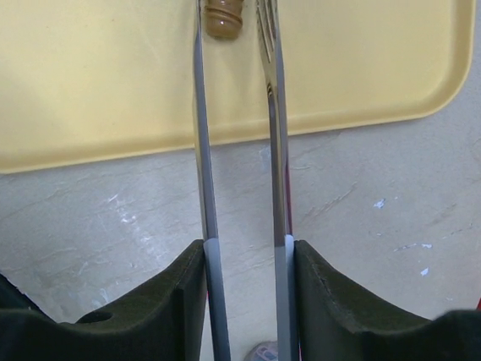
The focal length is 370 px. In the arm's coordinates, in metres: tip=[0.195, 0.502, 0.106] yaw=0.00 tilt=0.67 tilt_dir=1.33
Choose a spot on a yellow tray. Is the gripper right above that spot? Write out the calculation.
Yellow tray: at (49, 80)
Spot straight below the gripper: (226, 198)
Offset right in the picture ≈ -0.095 m
Offset up in the picture ≈ 0.070 m
Picture right, in the arm's axes = (cos(yaw), sin(yaw)) = (cos(0.00), sin(0.00)) = (1.000, 0.000)
Picture up, in the arm's axes = (-sin(yaw), cos(yaw)) = (0.000, 1.000)
Move = offset right · picture right + offset up · picture up = -0.095 · (1.000, 0.000) + 0.070 · (0.000, 1.000) = (-0.095, 0.070) m
Goal = tip + move = (0.195, 0.502) + (-0.095, 0.070) = (0.100, 0.572) m
Length of the move = √((-0.095)² + 0.070²) = 0.118 m
Lined up (within 0.02 m)? 0.118 ≥ 0.02, so no
